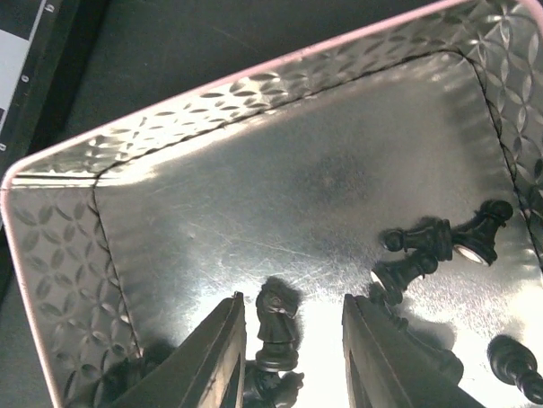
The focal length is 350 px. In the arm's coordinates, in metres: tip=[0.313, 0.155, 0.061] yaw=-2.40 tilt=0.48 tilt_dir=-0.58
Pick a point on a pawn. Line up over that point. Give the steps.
Pawn: at (513, 362)
Where the gripper would land: (308, 274)
Gap right in the image ≈ 0.074 m
Gap up in the image ≈ -0.029 m
Image right, in the arm's axes = (cos(yaw), sin(yaw)) = (cos(-2.40), sin(-2.40)) = (-0.737, -0.675)
Image up, in the arm's axes = (-sin(yaw), cos(yaw)) = (0.675, -0.737)
Move = gap right × image right + gap up × image up = 0.074 × (-0.737, -0.675) + (-0.029) × (0.675, -0.737) = (-0.074, -0.029) m
Target = tip + move = (0.313, 0.155) + (-0.074, -0.029) = (0.239, 0.126) m
Distance to move = √((-0.074)² + (-0.029)²) = 0.079 m
Lined up already (within 0.02 m)? 0.079 ≥ 0.02, so no
